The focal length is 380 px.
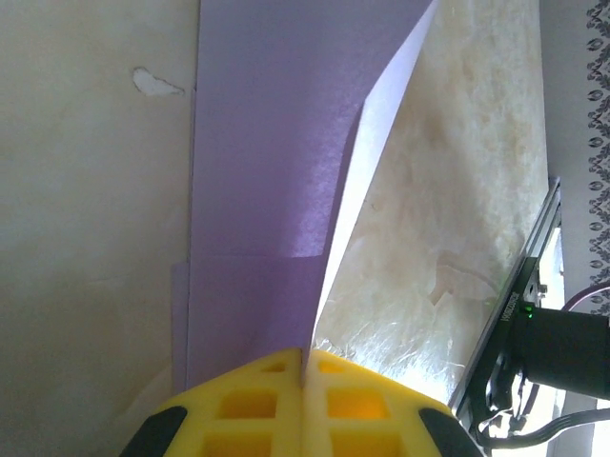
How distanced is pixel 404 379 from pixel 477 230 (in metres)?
0.127

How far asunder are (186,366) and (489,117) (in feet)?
0.897

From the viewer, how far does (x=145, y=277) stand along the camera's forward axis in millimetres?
81

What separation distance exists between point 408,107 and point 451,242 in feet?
0.285

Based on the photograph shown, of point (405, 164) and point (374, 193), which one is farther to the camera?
point (405, 164)

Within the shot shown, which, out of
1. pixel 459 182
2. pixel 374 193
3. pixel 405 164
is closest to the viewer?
pixel 374 193

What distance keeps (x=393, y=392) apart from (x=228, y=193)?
0.061 meters

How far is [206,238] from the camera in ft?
0.304

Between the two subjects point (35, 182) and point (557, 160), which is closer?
point (35, 182)

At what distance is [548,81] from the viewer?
476 mm

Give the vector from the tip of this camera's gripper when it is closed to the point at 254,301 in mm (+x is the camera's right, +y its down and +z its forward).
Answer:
(-13, -14, 13)

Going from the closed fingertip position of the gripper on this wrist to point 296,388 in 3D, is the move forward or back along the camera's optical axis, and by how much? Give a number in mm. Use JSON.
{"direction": "back", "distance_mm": 22}

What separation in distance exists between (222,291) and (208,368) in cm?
1.9

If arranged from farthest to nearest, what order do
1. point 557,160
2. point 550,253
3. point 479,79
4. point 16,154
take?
point 557,160 > point 550,253 > point 479,79 > point 16,154

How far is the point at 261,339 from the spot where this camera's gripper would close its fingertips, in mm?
18

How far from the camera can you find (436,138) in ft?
0.649

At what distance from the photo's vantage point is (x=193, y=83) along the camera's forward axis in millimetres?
89

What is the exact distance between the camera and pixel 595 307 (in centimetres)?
55.0

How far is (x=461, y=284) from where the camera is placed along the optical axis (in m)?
0.232

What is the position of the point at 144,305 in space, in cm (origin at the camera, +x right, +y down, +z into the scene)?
(-3.4, 1.6, 8.1)

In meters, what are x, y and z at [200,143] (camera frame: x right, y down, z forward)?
(-0.024, -0.021, 0.090)

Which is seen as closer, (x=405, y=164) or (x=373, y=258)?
(x=373, y=258)

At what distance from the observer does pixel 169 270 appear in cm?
8.5

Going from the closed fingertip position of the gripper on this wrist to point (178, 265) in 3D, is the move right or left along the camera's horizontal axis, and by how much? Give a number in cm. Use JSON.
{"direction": "left", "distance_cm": 2.9}

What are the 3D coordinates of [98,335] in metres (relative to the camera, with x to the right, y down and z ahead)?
(-0.040, 0.021, 0.074)

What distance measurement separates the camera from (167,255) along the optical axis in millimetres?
85
